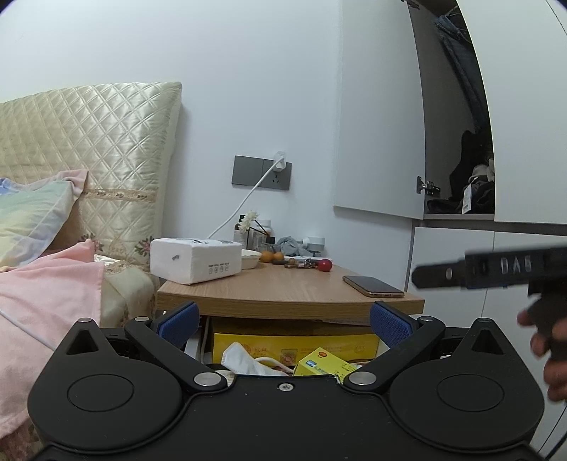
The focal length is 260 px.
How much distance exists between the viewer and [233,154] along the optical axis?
0.732m

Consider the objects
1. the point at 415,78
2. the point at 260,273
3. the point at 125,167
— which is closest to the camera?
the point at 260,273

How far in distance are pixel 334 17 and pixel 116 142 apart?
2.996ft

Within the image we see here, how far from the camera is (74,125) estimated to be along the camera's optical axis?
49.2 centimetres

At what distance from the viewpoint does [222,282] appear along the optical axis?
38.3 cm

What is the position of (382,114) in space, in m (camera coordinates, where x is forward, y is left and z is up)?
(0.799, -0.326, 0.424)

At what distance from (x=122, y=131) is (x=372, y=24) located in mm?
999

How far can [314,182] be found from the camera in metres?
0.791

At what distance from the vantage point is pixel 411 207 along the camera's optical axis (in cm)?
84.1

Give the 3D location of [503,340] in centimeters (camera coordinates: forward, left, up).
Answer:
(6.6, -7.8, -3.7)

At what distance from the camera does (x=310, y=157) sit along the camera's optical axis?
783 mm

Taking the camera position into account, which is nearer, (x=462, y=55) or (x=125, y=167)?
(x=125, y=167)

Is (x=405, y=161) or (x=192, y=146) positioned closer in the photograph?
(x=192, y=146)

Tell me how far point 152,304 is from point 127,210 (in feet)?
0.767

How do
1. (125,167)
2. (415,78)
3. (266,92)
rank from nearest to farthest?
(125,167) → (266,92) → (415,78)

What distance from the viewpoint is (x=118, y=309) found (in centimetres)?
34.4

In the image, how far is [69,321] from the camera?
21.5cm

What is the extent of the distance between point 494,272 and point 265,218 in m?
0.673

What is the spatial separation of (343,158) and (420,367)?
31.16 inches

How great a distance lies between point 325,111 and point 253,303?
2.285ft

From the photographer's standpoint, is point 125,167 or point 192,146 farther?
point 192,146

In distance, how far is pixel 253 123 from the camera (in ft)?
2.422

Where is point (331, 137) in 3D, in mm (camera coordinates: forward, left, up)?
(794, -140, 317)
